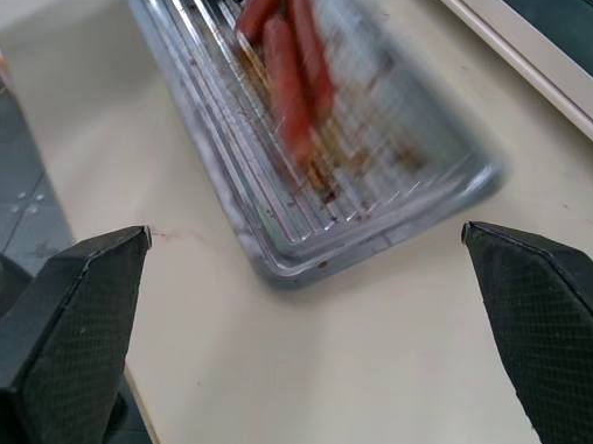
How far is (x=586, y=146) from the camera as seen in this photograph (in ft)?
0.925

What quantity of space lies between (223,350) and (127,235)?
12.2cm

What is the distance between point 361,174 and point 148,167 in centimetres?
11.7

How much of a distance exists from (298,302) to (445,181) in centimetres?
10.6

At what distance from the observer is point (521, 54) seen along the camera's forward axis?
298mm

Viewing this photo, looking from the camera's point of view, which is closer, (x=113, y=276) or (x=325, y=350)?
(x=113, y=276)

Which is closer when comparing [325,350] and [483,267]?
[483,267]

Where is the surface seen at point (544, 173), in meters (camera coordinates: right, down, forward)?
(0.143, -0.028, 0.265)

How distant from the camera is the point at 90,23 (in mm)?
328

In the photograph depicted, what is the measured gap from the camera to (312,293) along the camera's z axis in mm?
215

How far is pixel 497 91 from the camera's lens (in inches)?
12.13

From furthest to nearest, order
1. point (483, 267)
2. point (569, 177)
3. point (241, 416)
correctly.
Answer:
point (569, 177) → point (241, 416) → point (483, 267)

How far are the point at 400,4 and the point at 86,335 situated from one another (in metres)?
0.375

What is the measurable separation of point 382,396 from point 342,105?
0.167 meters

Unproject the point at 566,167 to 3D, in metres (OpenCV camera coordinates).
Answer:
(0.159, -0.032, 0.270)

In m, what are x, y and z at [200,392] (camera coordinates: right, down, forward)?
(-0.040, 0.070, 0.192)

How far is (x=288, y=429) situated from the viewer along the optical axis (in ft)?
0.609

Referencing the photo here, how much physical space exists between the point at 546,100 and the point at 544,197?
0.297 feet

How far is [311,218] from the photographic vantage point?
232 millimetres

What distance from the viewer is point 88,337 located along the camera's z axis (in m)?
0.071

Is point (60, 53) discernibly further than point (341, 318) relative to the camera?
Yes

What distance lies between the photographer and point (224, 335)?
0.204 metres

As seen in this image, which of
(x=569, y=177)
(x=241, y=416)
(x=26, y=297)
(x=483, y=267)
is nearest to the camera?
(x=26, y=297)
